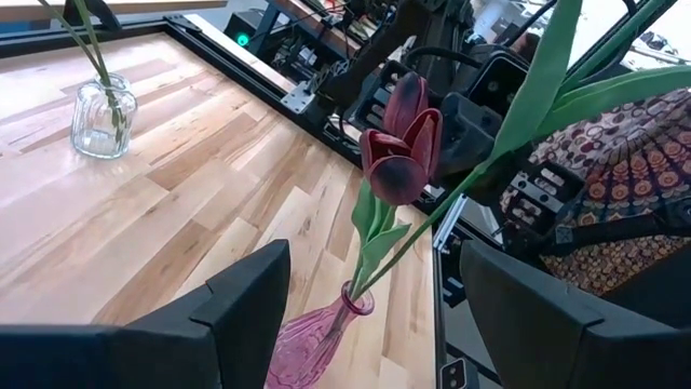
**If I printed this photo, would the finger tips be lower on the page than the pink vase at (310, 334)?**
no

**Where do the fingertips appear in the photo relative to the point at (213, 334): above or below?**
above

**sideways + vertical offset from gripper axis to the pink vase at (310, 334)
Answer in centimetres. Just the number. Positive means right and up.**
[-4.7, -18.5]

